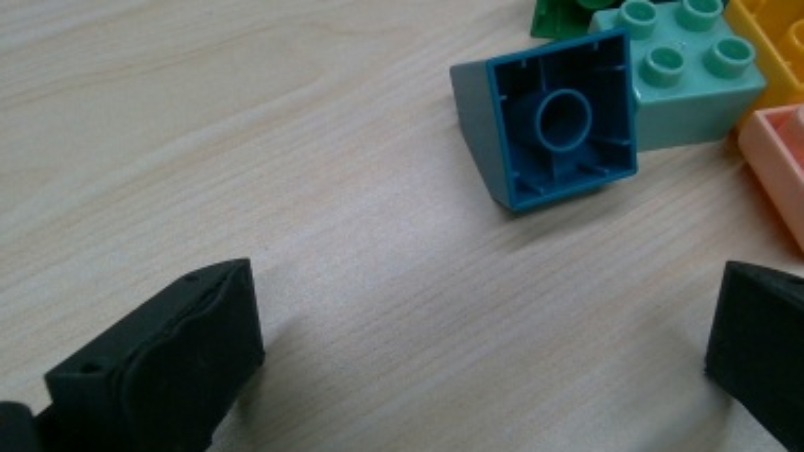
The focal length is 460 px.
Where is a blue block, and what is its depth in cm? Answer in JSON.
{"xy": [542, 96], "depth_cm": 9.8}
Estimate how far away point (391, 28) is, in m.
0.140
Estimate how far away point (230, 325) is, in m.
0.075
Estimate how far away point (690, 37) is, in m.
0.110
